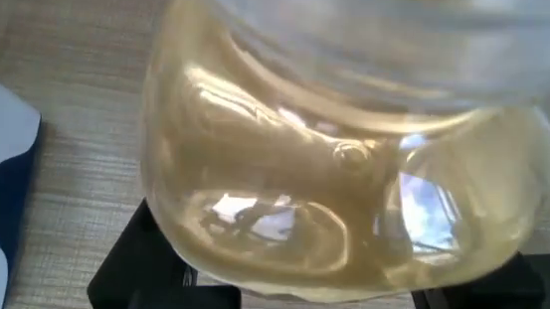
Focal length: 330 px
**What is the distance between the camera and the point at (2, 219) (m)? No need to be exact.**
I'd say 0.17 meters.

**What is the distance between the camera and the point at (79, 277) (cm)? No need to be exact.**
I'd say 19 centimeters.

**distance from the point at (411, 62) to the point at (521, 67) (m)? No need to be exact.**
Best guess: 0.08 meters.

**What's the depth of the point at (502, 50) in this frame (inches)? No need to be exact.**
Its depth is about 9 inches.

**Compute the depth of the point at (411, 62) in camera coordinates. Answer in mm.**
Somewhere near 219 millimeters.

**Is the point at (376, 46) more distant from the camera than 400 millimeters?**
no

